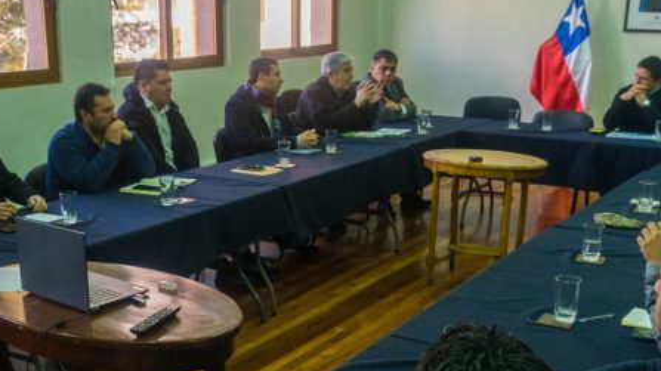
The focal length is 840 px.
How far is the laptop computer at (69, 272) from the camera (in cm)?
231.6
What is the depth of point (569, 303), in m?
2.354
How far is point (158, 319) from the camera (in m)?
2.199
